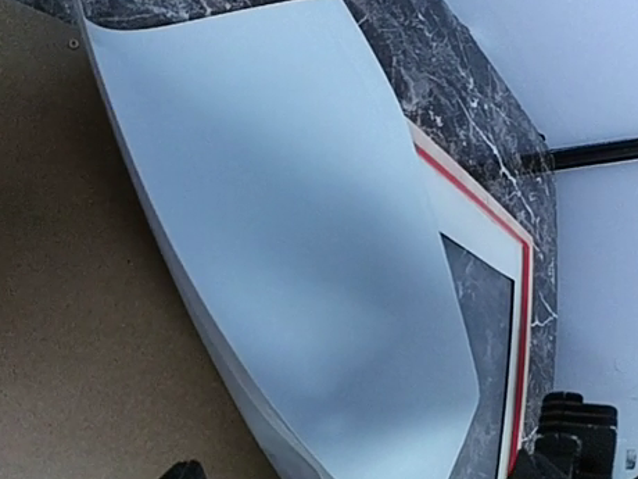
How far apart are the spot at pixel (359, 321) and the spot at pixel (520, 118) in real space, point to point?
49.2cm.
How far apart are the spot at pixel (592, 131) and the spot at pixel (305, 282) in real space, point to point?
72.5cm.
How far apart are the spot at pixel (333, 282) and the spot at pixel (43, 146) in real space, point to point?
18.7cm.
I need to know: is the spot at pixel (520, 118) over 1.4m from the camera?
No.
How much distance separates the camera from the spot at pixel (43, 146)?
17.0cm.
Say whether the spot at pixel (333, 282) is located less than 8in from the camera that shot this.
No.
